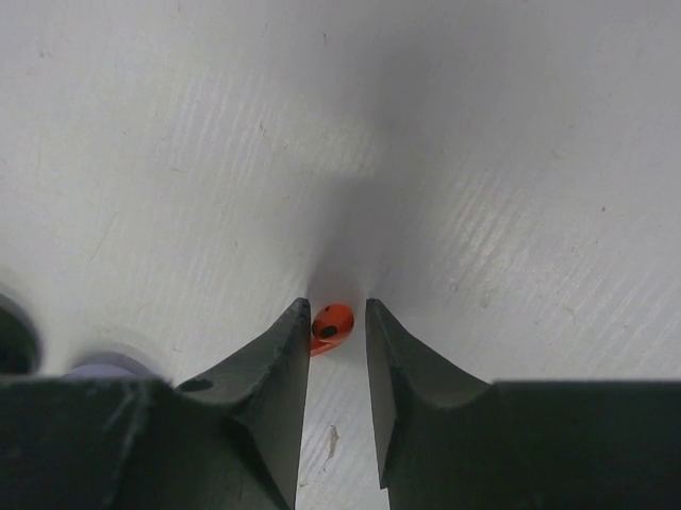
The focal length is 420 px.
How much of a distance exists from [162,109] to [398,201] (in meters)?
0.09

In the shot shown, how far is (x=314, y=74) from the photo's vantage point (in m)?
0.13

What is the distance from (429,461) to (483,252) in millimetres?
97

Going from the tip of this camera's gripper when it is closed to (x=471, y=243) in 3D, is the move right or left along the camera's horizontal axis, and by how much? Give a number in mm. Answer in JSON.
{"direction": "right", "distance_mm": 46}

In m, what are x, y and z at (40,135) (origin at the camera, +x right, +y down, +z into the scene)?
(-0.112, -0.045, 0.152)

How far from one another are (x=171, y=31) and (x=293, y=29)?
4.1 cm

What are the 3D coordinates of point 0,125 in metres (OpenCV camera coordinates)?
(-0.127, -0.049, 0.153)

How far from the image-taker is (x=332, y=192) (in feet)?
0.47

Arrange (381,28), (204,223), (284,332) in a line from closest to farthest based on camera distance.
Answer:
(284,332), (381,28), (204,223)

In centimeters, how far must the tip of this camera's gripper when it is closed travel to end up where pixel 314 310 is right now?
1.1

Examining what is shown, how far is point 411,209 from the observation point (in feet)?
0.46

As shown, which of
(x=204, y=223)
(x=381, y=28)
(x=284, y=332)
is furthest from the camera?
(x=204, y=223)

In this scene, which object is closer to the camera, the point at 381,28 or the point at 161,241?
the point at 381,28

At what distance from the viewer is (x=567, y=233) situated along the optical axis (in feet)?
0.45

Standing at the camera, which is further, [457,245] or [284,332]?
[457,245]

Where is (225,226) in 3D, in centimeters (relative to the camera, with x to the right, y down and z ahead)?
(-4.3, -1.1, 15.2)

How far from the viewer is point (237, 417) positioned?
1.73 inches

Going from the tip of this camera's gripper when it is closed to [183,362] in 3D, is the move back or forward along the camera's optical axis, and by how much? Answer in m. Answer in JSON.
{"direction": "forward", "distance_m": 0.020}

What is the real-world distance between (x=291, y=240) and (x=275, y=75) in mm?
56

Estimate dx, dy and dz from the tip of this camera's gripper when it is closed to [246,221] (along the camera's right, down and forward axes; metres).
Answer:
(-0.033, -0.031, 0.001)

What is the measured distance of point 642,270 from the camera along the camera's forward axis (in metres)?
0.14

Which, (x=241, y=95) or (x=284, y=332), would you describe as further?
(x=241, y=95)

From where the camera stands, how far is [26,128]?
0.15 m

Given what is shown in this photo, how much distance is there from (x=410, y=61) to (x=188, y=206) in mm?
91

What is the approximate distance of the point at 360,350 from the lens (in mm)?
158

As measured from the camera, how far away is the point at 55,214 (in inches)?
6.27

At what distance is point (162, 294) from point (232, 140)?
6.7cm
